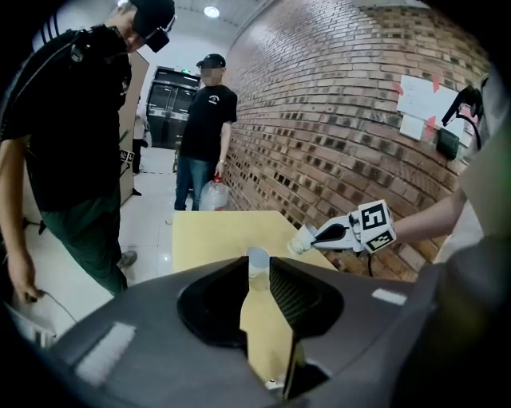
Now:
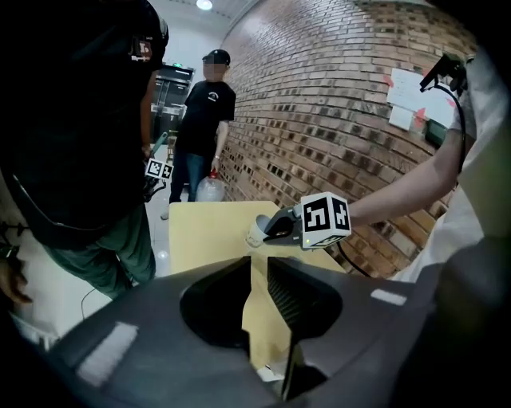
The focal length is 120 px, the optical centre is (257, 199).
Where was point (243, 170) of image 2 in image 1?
[249, 178]
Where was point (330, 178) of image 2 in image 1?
[339, 189]
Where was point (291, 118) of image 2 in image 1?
[298, 126]
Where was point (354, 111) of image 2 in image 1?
[364, 120]
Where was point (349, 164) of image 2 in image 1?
[359, 175]
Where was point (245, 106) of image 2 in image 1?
[252, 113]
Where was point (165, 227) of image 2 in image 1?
[169, 232]
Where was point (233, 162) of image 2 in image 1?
[239, 169]
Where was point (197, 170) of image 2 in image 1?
[201, 175]
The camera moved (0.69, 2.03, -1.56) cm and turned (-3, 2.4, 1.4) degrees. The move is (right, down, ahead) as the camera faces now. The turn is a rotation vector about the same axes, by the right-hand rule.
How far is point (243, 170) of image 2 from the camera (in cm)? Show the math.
Same point in image 1: (249, 178)
Lens distortion: small
Without the rotation = (249, 178) rotated by (3, -2.4, -1.4) degrees = (243, 172)
Disparity in y = 172 - 170 = 2 px, too small to triangulate
Depth ~ 112.2 cm
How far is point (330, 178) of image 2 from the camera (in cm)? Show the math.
Same point in image 1: (339, 189)
Lens distortion: too large to triangulate
Depth ~ 51.7 cm
